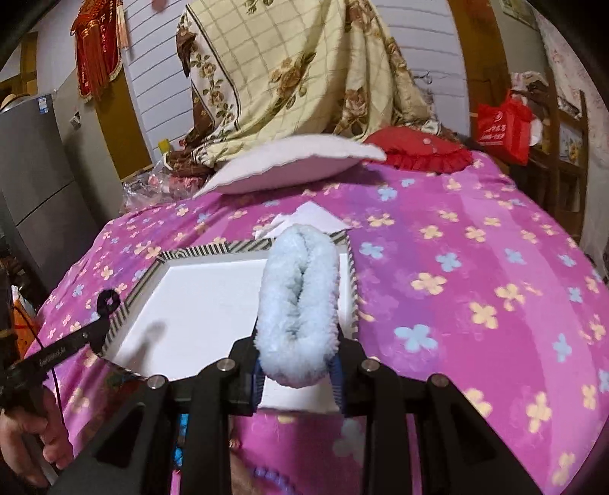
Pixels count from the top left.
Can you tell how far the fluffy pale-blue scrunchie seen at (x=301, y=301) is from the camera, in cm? 9.5 cm
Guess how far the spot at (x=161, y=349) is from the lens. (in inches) 9.8 in
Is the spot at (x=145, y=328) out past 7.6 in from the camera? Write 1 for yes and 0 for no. 1
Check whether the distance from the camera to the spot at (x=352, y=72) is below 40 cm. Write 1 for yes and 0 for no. 0
